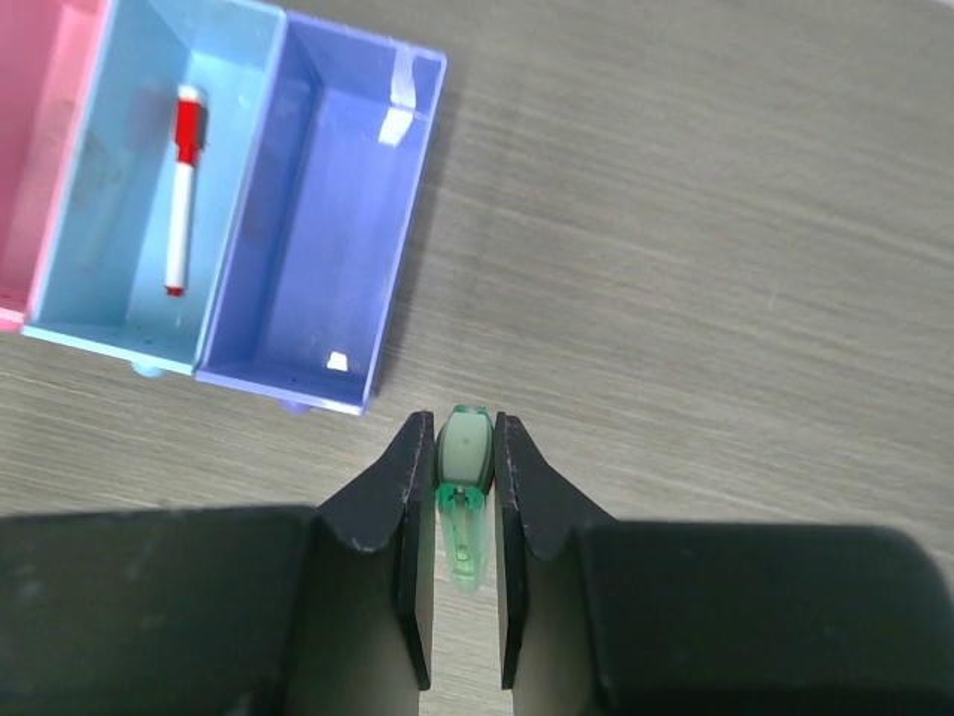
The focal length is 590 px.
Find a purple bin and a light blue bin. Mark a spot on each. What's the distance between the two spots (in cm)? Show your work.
Purple bin: at (313, 264), depth ≈ 32.7 cm
Light blue bin: at (105, 302), depth ≈ 29.9 cm
Offset across the image ≈ 10.3 cm
Depth offset = 32.7 - 29.9 = 2.8 cm
Total distance = √(offset across the image² + depth offset²) = √(10.3² + 2.8²) = 10.7 cm
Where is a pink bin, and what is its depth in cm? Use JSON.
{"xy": [48, 36], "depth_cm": 31.3}
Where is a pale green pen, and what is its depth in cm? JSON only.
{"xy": [465, 440], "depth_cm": 13.4}
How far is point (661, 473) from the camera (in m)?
0.345
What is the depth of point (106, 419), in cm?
32.5
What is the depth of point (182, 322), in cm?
32.3
